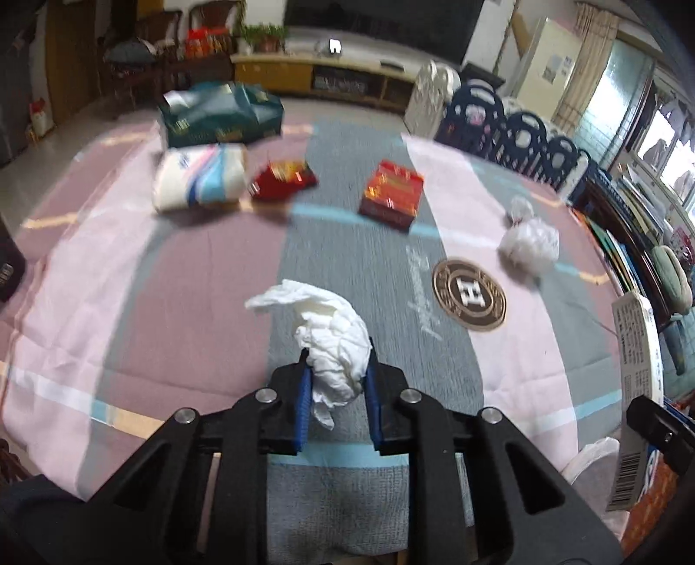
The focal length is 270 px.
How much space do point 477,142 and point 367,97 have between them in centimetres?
104.6

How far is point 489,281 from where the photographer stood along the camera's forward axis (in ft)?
0.773

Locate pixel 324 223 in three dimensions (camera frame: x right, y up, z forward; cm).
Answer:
(-1.1, 5.1, 24.2)

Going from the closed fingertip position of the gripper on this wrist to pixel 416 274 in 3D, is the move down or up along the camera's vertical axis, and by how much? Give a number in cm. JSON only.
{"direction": "up", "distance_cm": 3.8}

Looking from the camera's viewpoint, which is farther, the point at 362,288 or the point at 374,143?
the point at 374,143

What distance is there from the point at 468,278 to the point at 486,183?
0.826ft

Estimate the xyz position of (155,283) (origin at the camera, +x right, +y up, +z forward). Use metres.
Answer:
(-0.141, -0.003, 0.173)

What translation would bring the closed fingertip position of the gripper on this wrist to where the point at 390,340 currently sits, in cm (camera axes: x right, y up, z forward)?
(3.8, -0.8, 5.1)

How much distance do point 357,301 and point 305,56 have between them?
2196 mm

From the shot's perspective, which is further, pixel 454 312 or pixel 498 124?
pixel 498 124

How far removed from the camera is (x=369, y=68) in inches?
62.72

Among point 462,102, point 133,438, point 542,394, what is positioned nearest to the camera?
point 133,438

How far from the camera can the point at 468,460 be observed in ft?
0.197

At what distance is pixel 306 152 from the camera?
0.318m

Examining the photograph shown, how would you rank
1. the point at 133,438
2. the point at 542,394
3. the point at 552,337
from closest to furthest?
1. the point at 133,438
2. the point at 542,394
3. the point at 552,337

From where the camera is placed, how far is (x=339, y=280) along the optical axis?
206mm

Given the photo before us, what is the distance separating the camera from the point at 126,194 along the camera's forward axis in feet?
0.743

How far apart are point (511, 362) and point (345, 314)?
0.571 ft

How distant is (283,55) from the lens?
58.29 inches

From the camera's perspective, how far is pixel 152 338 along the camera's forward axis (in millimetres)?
149

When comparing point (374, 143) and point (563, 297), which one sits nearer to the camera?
point (563, 297)

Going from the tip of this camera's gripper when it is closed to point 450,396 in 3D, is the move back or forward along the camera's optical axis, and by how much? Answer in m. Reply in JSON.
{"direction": "forward", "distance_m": 0.030}

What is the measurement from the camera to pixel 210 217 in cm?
22.3

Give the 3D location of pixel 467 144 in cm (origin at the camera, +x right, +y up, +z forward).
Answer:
(77.0, 78.8, 129.0)

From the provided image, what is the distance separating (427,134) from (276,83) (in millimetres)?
1230

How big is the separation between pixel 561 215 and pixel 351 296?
52.1 centimetres

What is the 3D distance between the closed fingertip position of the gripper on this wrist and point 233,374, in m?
0.069
